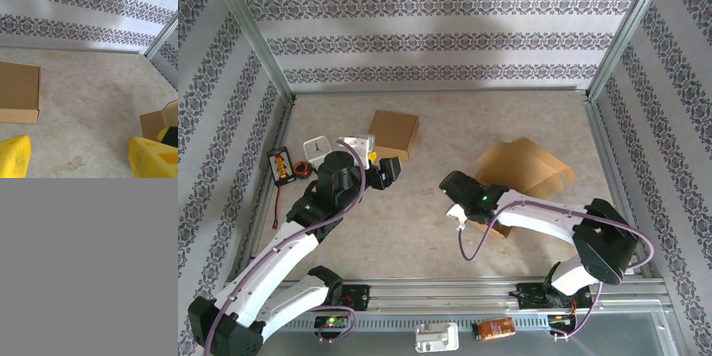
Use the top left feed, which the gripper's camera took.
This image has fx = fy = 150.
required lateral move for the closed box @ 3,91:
left
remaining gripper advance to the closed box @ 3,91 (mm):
237
